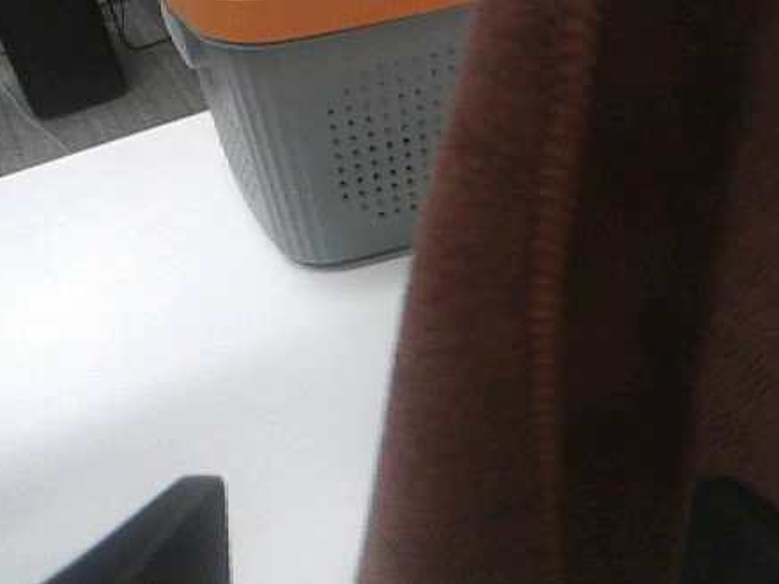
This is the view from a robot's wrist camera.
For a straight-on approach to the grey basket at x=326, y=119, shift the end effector 0.050 m to the left and 0.012 m up.
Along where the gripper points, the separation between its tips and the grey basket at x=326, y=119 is 0.292 m.
